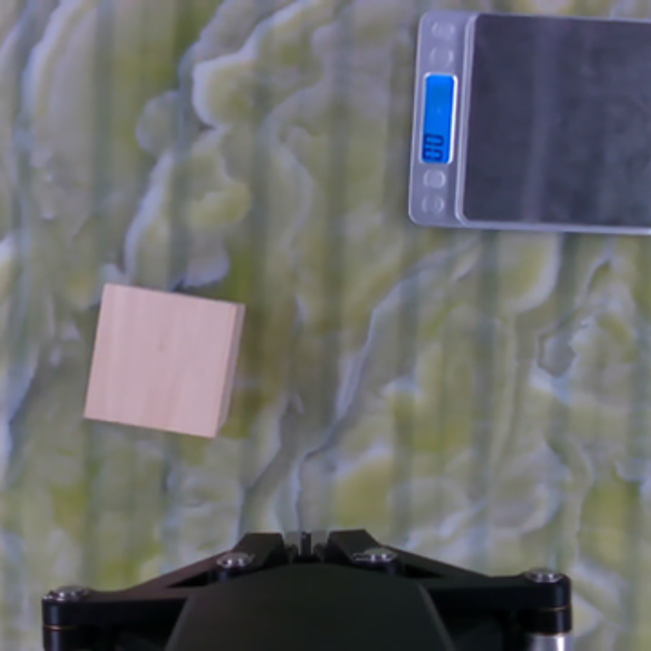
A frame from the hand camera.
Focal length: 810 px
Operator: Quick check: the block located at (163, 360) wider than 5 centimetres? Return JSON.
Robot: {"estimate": true}
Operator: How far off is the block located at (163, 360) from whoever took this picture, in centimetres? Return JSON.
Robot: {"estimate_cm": 36.2}
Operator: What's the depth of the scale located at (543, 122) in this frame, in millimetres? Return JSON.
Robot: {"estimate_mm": 405}
